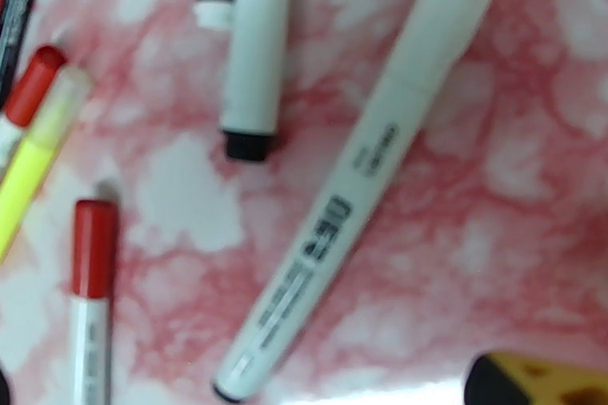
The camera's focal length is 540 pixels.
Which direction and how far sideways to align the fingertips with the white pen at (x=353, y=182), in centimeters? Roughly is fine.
Something like 3 cm to the right.
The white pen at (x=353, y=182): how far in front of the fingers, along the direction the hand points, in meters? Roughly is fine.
About 0.05 m.
